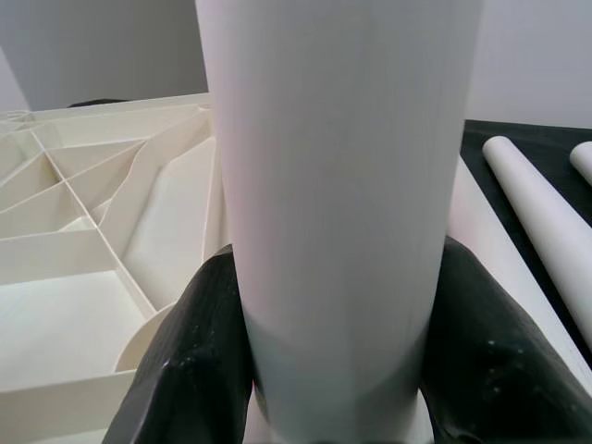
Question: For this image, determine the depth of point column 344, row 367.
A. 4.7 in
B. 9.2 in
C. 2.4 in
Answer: C

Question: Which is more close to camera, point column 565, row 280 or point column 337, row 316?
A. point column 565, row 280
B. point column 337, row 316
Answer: B

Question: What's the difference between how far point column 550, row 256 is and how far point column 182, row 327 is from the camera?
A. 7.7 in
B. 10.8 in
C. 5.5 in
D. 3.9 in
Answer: C

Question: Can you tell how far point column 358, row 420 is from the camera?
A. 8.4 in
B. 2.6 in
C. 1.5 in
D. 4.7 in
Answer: B

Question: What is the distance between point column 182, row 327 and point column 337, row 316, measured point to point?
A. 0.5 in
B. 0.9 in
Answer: B

